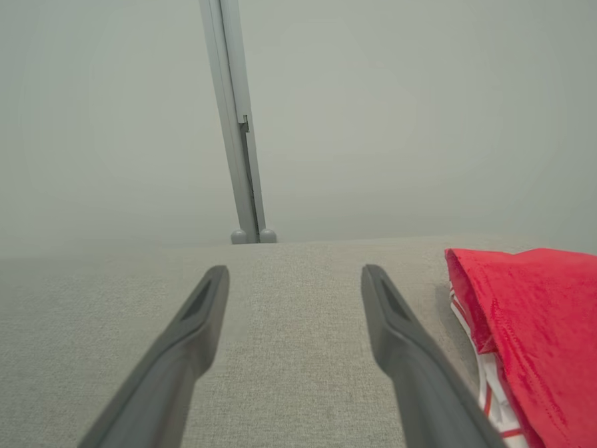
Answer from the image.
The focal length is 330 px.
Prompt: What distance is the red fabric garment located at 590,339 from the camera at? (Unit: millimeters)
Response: 210 millimetres

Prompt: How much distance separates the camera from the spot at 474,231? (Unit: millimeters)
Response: 782 millimetres

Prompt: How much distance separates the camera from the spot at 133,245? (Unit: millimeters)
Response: 847 millimetres

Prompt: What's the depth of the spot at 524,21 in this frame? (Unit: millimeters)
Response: 617 millimetres

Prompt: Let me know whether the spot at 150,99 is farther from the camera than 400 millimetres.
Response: Yes

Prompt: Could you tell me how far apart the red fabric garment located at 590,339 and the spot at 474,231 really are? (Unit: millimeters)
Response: 616 millimetres

